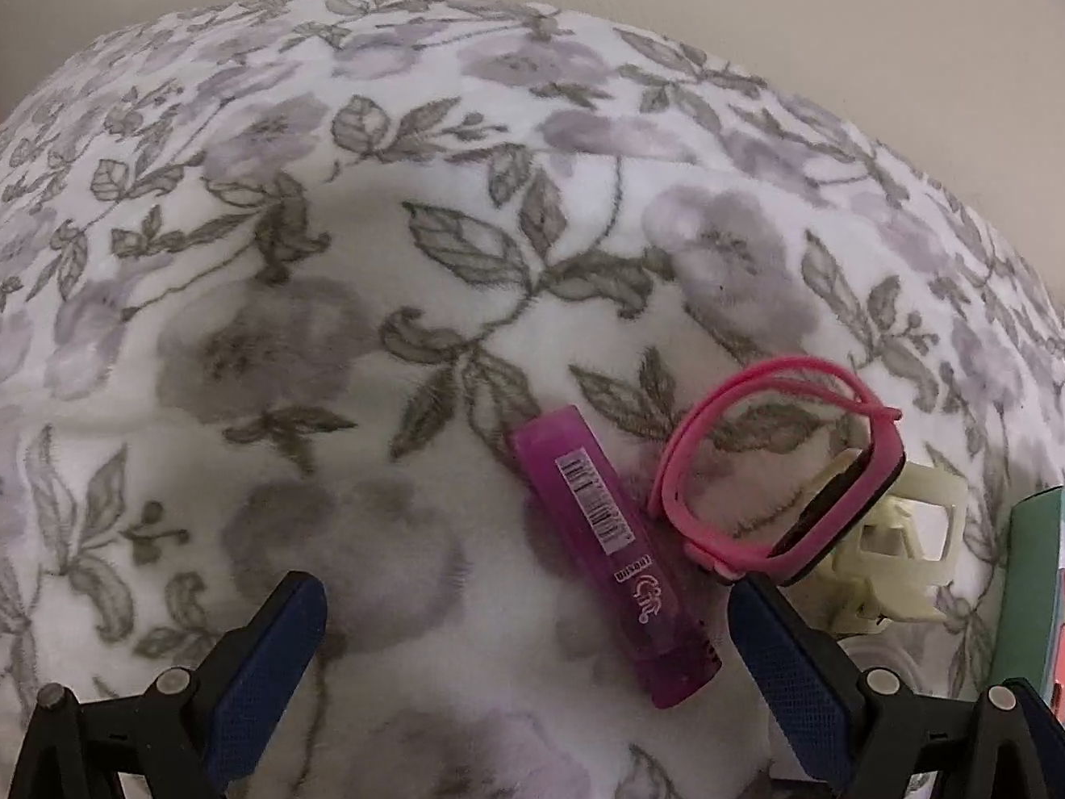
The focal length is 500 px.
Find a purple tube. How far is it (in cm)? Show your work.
Position in the image: (573, 478)
Opposite edges: (586, 572), (650, 536)
Size in the image = sqrt((650 - 586)^2 + (572 - 536)^2) = 73 px
Real size ≈ 1.8 cm
Depth = focal length * real size / size in the image = 500 * 1.8 / 73 = 12.3 cm
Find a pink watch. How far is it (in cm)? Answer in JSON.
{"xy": [850, 493], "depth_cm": 9.1}
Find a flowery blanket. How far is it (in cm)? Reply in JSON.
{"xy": [236, 314], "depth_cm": 14.1}
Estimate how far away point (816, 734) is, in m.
0.066
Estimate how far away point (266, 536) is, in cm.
11.9
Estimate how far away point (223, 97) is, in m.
0.186
